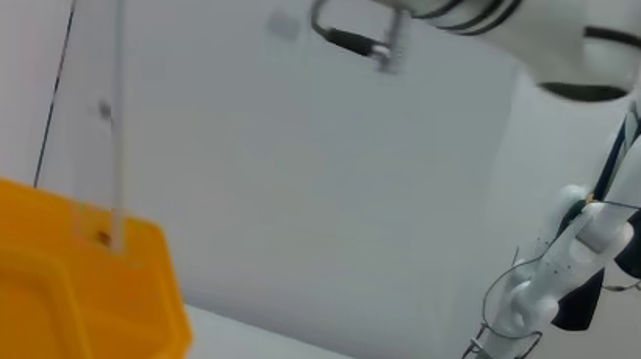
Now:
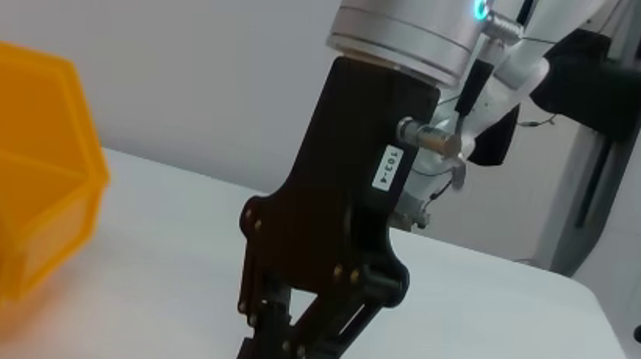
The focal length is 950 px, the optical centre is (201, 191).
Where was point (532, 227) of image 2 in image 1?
out of view
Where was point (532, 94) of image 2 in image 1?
[617, 258]
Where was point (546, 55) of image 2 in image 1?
[630, 219]
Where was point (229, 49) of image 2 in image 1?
[308, 212]
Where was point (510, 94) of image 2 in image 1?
[594, 257]
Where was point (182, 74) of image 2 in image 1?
[262, 235]
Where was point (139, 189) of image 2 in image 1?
[218, 349]
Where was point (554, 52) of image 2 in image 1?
[638, 216]
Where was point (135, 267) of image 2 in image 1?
out of view
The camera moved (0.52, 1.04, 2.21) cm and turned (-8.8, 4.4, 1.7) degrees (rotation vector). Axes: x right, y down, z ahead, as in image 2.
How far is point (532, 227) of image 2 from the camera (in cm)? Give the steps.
Match in image 1: out of view, so can't triangulate
Estimated depth ≈ 253.6 cm
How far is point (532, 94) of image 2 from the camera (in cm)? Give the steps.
Match in image 1: (617, 258)
Lens distortion: small
Without the rotation = (617, 258) rotated by (8.8, -4.4, -1.7) degrees = (533, 101)
Shift in y = 101 − 94 = 7 px, too small to triangulate
Estimated depth ≈ 192.6 cm
